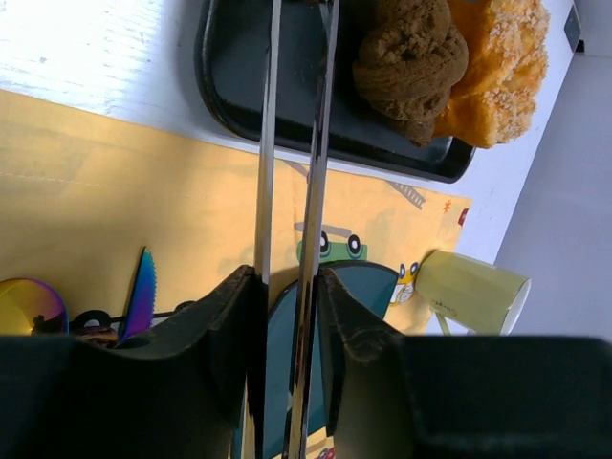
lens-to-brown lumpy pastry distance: 9.0 in.
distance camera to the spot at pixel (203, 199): 8.4 in.
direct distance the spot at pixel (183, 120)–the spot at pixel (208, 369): 5.9 in.
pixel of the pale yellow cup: (469, 287)
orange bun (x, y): (497, 67)
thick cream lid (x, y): Not in this picture.
